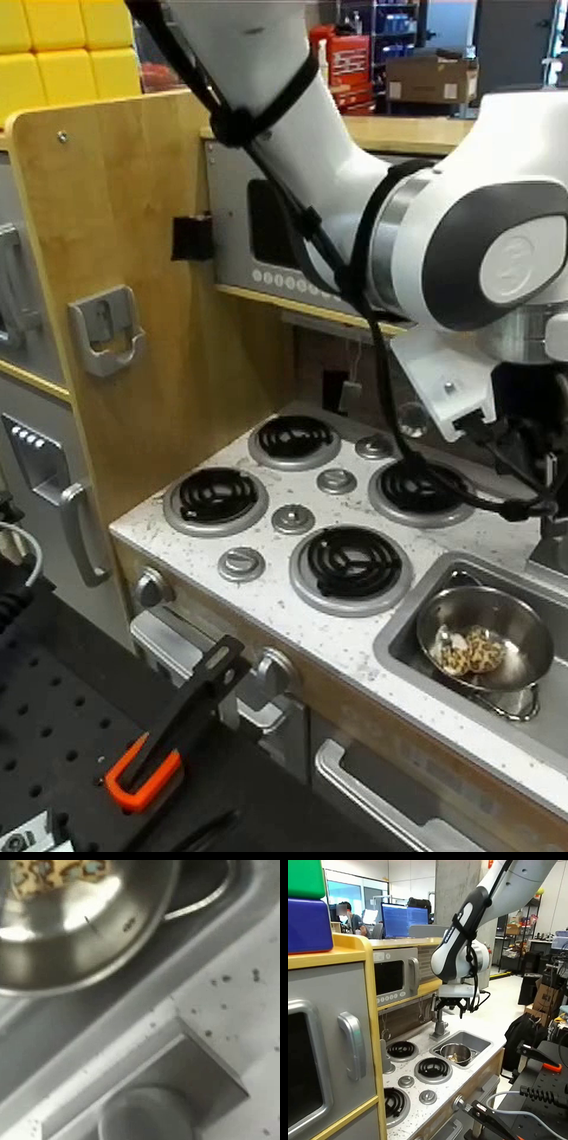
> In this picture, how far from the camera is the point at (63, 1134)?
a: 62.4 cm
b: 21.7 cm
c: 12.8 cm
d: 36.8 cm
d
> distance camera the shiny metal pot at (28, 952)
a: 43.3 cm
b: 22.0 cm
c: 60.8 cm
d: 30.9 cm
d
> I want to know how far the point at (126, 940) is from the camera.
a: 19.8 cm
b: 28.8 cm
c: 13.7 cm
b
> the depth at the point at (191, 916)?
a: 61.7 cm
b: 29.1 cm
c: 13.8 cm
b
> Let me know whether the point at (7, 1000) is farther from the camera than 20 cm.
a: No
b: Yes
b
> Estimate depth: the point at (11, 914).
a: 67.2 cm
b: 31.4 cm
b
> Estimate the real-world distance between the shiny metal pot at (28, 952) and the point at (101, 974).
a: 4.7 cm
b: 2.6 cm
a
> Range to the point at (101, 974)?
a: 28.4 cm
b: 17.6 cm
a
